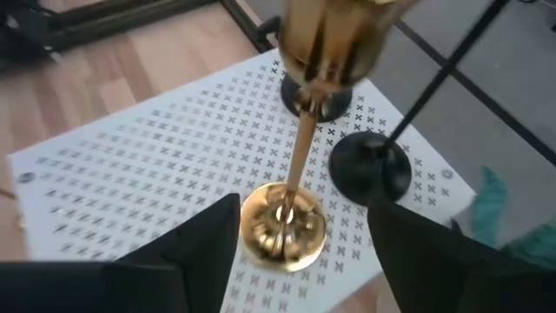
(1) Give the lateral move that would center the gripper on the gold candle stick holder seen at (282, 228).
Solution: I'd say 0.8 cm left.
(2) To aim straight at the gold candle stick holder seen at (282, 228), how far up or down in the gripper frame should the gripper travel?
Solution: Go 5.9 cm down.
(3) would 10 cm of forward travel leave the gripper short of the gold candle stick holder seen at (282, 228)
(yes/no)
Solution: no
